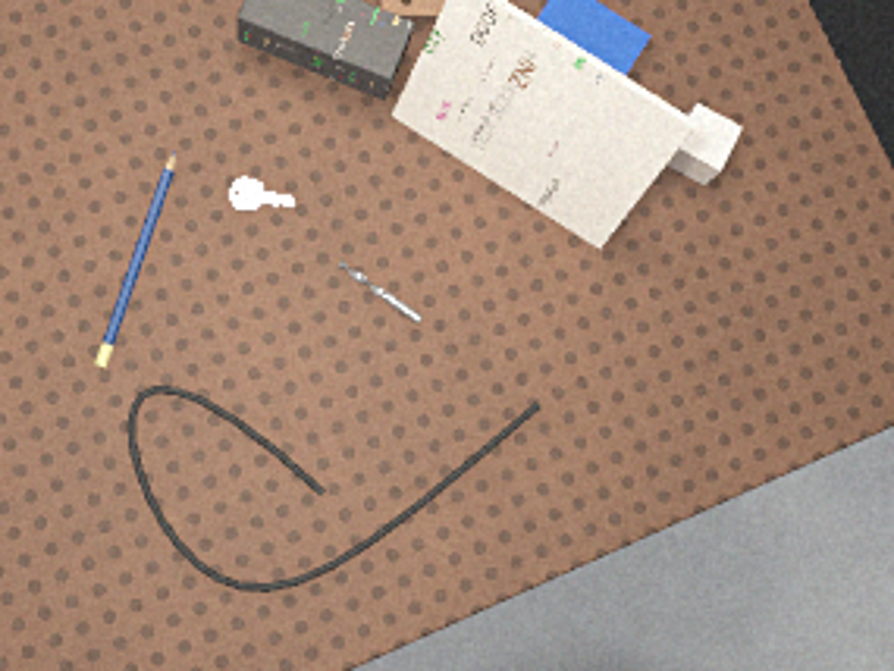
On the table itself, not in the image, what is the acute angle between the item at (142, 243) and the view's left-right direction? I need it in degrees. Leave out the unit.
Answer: 74
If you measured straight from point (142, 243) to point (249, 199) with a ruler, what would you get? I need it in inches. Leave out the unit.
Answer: 2.9
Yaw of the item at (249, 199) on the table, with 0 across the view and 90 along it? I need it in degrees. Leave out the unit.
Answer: 10
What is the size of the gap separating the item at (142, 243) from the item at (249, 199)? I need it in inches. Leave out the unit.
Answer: 1.5
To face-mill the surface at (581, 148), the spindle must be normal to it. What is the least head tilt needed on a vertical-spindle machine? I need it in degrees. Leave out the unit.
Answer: 67
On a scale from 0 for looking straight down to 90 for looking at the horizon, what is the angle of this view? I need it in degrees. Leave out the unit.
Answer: 13
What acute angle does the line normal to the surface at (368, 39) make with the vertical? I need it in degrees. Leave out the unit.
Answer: 0
